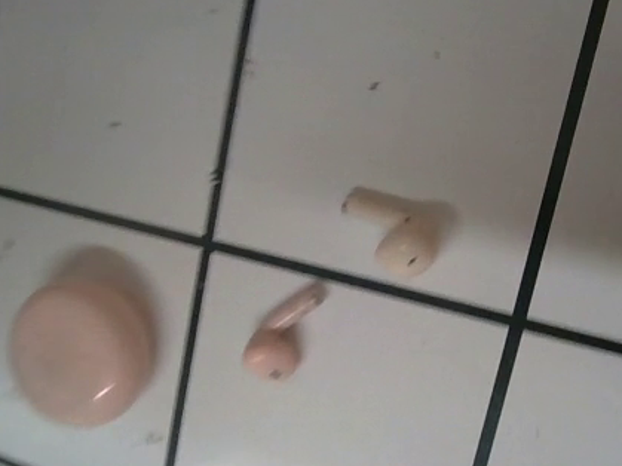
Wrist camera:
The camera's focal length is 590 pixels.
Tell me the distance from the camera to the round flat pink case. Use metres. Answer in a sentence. The round flat pink case sits about 0.185 m away.
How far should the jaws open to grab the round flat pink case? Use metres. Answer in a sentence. I'd put it at 0.046 m.
